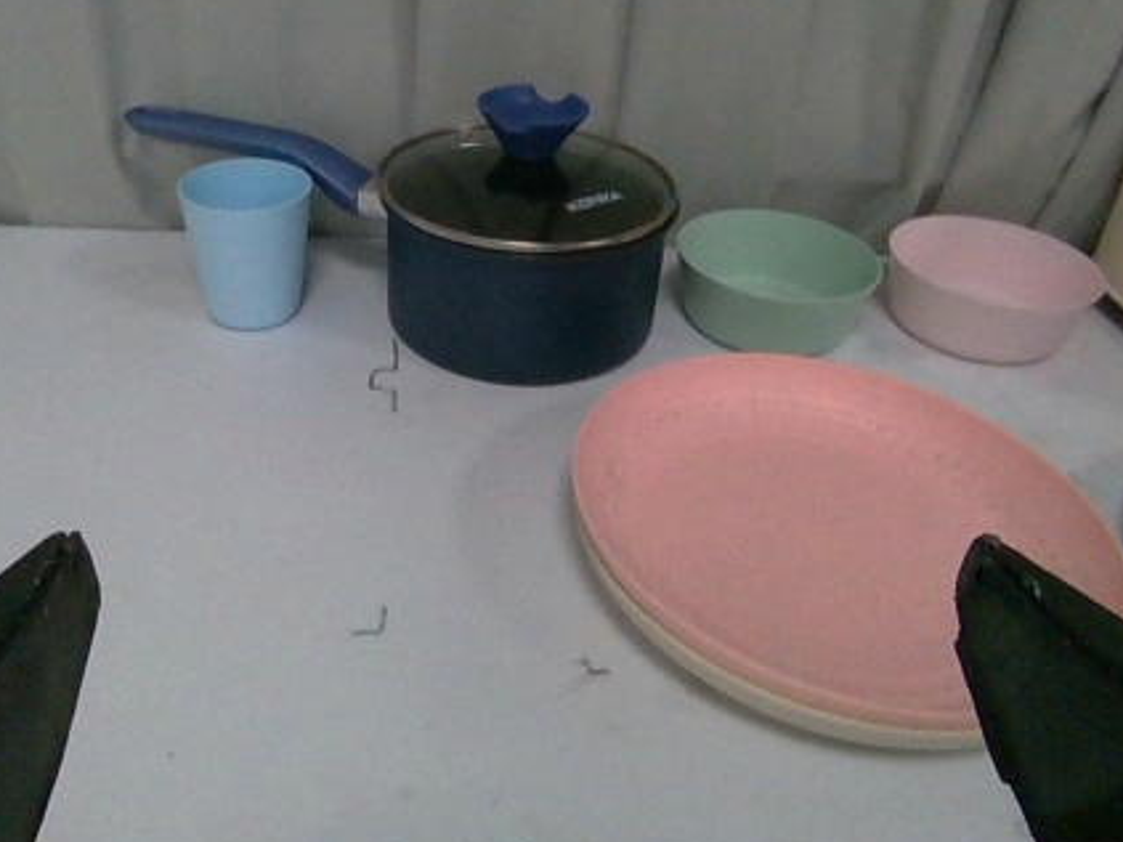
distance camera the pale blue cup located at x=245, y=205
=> 24.9 in.
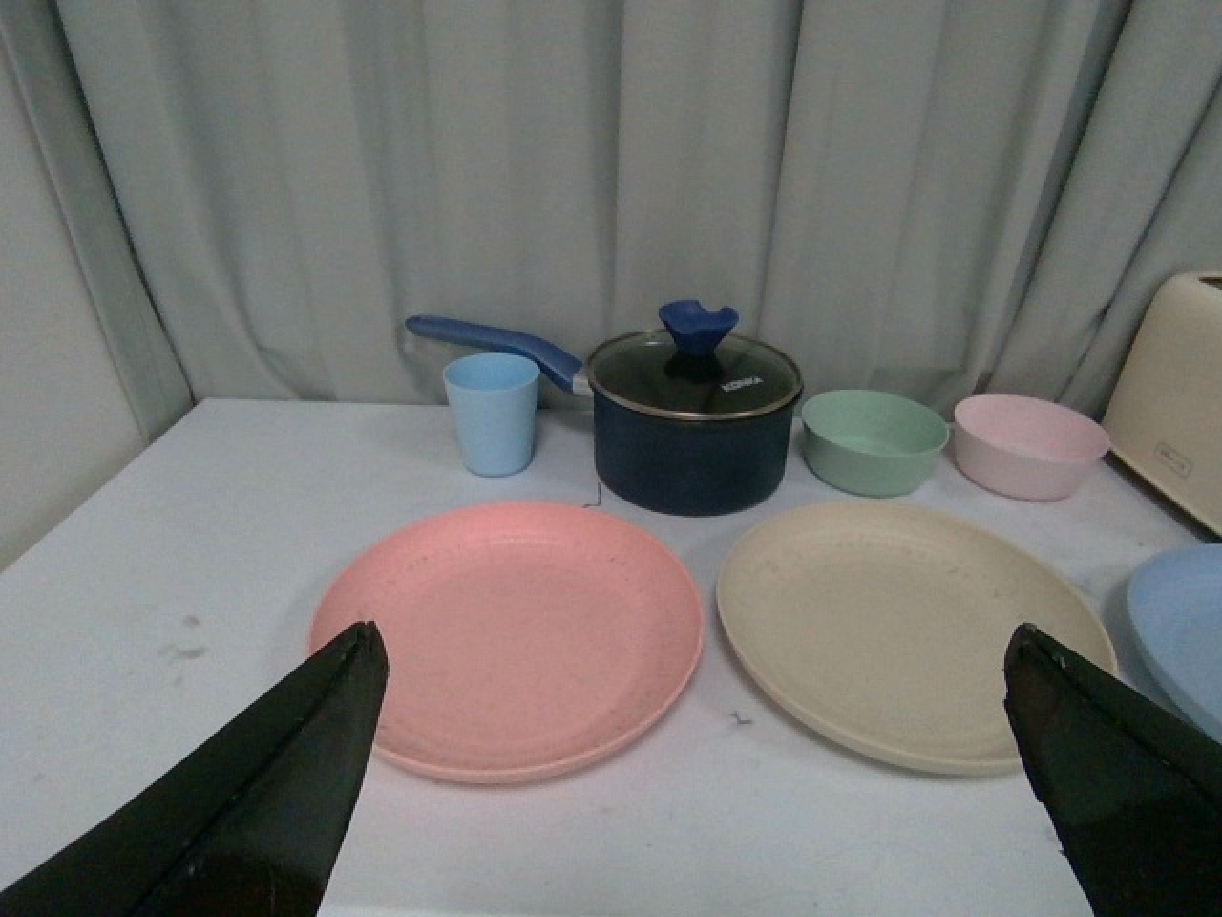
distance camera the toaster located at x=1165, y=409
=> 23.8 in.
